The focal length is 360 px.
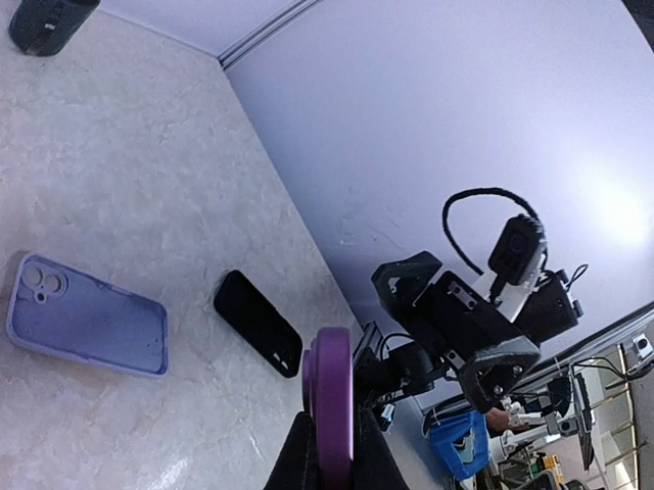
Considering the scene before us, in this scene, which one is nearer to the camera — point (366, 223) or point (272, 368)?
point (272, 368)

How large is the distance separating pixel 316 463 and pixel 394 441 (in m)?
0.645

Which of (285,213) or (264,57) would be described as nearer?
(285,213)

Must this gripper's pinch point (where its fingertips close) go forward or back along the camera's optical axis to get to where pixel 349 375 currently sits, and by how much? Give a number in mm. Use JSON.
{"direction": "back", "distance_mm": 21}

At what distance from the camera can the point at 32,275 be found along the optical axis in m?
0.217

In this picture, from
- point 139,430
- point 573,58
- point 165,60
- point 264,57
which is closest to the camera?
point 139,430

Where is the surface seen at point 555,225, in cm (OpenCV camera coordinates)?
(48.2, -4.4, 66.2)

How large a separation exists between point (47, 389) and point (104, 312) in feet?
0.290

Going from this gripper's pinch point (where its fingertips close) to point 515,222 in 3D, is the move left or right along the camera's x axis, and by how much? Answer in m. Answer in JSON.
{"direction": "right", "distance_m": 0.147}

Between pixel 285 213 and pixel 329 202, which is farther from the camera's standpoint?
pixel 329 202

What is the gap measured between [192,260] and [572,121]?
75.7 centimetres

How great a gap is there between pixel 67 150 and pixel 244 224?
290 mm

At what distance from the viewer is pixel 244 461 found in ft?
1.040

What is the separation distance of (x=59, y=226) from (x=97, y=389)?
5.69 inches

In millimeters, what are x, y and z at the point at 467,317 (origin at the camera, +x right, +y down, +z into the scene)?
(117, 61, 284)

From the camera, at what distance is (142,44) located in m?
0.485

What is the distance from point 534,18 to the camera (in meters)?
0.585

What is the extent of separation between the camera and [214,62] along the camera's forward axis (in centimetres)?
71.2

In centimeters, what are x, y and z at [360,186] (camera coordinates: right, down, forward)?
(7.0, -12.9, 77.5)

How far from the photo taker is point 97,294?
265 millimetres

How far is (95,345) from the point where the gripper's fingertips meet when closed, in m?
0.242

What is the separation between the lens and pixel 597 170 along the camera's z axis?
610 mm

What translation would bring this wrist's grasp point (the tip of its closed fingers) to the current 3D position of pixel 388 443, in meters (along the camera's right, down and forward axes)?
(0.110, 0.313, 0.496)

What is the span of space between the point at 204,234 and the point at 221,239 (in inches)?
1.24

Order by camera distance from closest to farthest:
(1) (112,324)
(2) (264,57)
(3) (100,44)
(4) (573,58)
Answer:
(1) (112,324), (3) (100,44), (4) (573,58), (2) (264,57)

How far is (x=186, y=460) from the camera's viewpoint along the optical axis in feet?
0.859

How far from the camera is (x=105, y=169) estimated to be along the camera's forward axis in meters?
0.333
